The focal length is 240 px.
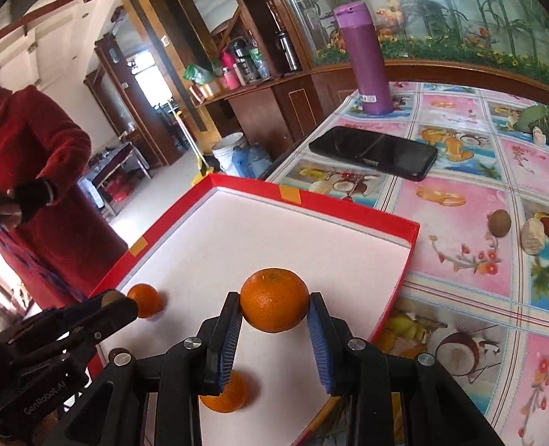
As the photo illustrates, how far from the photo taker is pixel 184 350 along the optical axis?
2.79 inches

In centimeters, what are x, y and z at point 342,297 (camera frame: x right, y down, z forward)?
(4.9, 5.3, 16.0)

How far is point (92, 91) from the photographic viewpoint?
311.9cm

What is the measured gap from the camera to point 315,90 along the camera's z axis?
1278 millimetres

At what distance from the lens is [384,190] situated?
233 mm

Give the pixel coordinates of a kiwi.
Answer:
(501, 222)

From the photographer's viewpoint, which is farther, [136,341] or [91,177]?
[91,177]

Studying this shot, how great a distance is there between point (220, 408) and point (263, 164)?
5.162ft

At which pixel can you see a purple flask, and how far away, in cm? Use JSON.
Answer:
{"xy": [366, 59], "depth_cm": 31.7}

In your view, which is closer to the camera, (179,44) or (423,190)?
(423,190)

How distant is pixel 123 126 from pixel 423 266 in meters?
4.913

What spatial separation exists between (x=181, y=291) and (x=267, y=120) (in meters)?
1.473

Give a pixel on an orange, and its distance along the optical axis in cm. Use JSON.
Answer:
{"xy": [274, 299], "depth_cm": 10.7}

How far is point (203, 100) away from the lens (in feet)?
5.594

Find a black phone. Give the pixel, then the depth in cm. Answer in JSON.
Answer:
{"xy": [374, 152], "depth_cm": 26.9}

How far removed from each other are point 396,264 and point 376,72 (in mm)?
352

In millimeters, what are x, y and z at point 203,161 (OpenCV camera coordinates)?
(-719, -634, 2293)

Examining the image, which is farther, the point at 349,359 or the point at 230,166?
the point at 230,166

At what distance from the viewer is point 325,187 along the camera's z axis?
273 mm

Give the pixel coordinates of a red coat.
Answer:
(31, 165)

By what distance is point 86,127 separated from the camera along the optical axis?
10.764 feet

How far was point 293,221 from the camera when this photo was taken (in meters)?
0.231
